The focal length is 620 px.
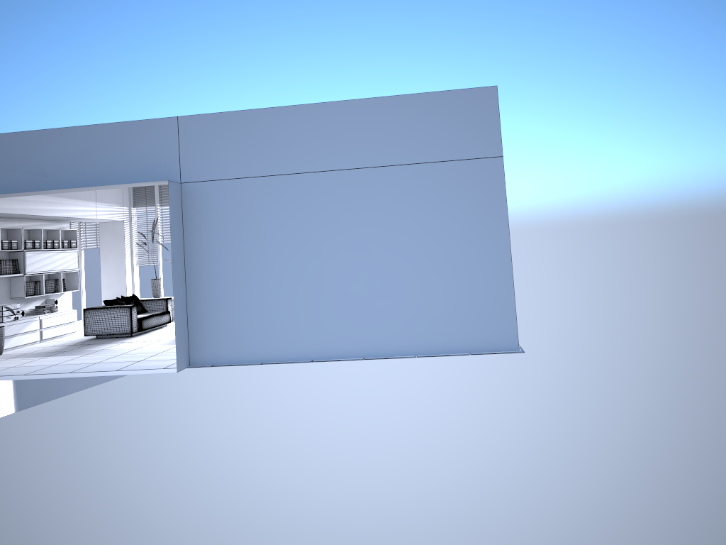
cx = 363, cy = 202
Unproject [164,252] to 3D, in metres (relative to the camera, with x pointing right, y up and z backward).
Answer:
(-7.91, -1.99, -24.93)

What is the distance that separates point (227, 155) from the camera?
7.64 metres

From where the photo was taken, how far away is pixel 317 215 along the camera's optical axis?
7452 mm

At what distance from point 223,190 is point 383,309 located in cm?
241

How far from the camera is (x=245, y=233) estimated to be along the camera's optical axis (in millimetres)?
7550

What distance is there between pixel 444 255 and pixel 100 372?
14.4 feet

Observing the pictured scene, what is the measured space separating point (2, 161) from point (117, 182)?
62.7 inches

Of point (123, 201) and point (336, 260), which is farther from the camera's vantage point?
point (123, 201)

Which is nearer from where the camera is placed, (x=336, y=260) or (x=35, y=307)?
(x=336, y=260)

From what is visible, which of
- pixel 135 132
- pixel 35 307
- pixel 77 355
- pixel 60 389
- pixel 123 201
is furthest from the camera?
pixel 60 389

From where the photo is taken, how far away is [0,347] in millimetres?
9568

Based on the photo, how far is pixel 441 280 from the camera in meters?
7.22

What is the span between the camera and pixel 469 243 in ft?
23.7

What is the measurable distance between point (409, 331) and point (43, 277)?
25.5 feet

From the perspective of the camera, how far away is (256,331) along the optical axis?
746cm

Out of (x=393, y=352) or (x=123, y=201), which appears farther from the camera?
(x=123, y=201)

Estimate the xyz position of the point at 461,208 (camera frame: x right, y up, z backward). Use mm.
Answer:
(1139, -70, -7247)

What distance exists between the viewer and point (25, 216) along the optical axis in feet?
36.5

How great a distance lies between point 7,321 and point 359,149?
7003 mm

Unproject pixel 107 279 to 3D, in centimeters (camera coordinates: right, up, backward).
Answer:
(-572, -171, -1399)

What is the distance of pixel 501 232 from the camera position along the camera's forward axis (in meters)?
7.17

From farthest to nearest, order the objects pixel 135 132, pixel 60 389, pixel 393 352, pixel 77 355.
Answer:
pixel 60 389, pixel 77 355, pixel 135 132, pixel 393 352

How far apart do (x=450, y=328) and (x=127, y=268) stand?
30.5 ft
